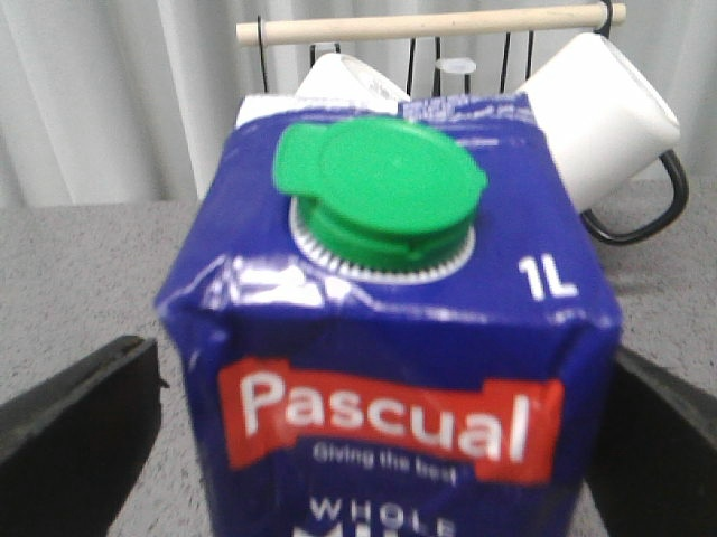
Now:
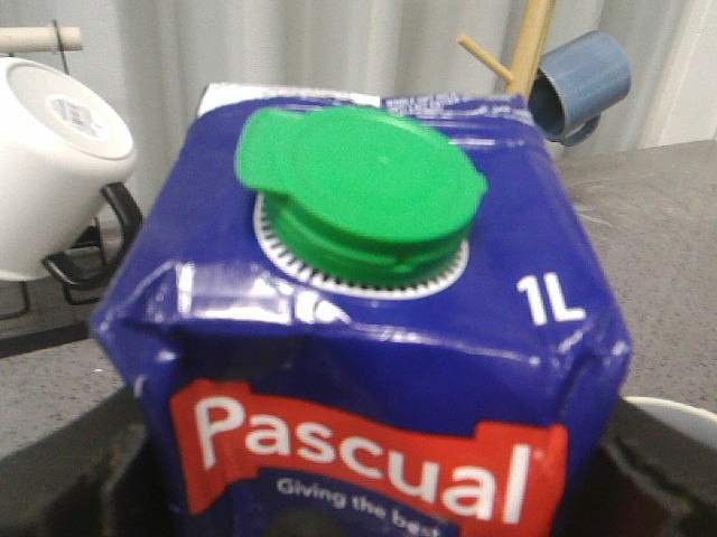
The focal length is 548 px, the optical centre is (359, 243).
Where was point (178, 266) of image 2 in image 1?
moved
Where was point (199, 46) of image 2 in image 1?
[647, 22]
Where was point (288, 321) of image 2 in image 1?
moved
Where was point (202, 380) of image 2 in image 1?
moved
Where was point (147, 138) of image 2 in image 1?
hidden
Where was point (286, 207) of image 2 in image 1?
moved
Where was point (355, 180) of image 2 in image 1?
moved
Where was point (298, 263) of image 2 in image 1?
moved
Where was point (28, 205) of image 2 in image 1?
[607, 166]
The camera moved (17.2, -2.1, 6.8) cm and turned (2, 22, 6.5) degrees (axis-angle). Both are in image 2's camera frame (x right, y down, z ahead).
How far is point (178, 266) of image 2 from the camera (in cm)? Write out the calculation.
Same point in image 1: it moved, so can't triangulate
Depth ≈ 6.6 cm
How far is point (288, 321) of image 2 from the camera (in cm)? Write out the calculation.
Same point in image 1: it moved, so can't triangulate
Depth ≈ 6.1 cm
